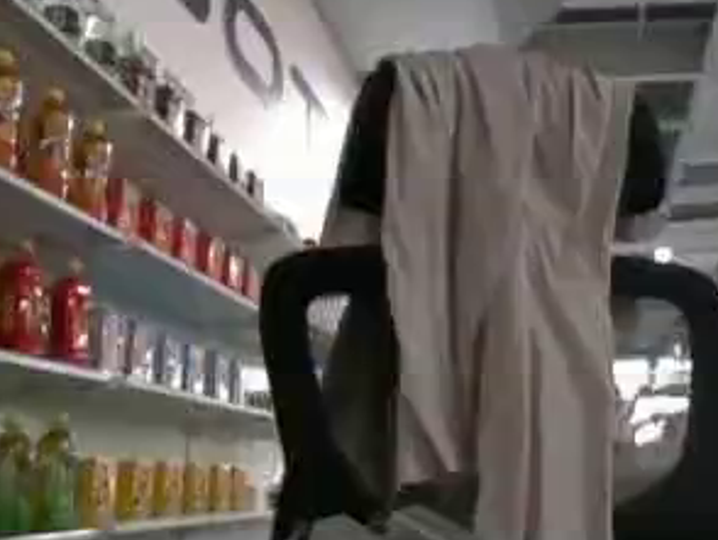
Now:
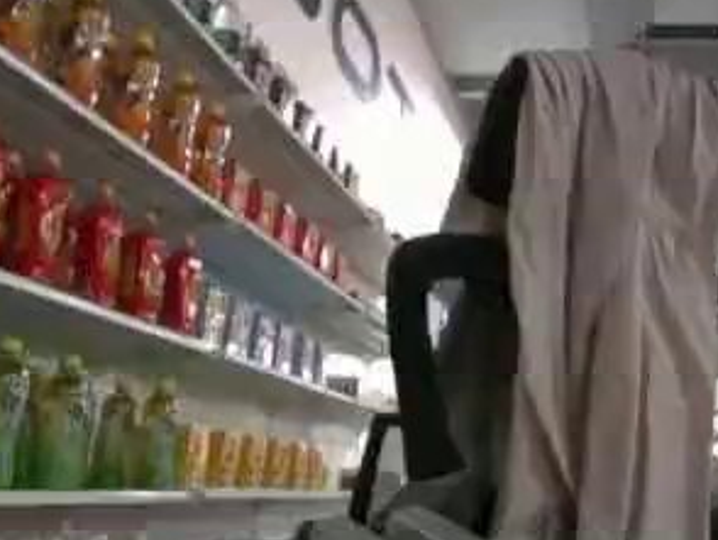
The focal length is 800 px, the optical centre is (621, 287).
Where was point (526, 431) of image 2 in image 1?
[411, 442]
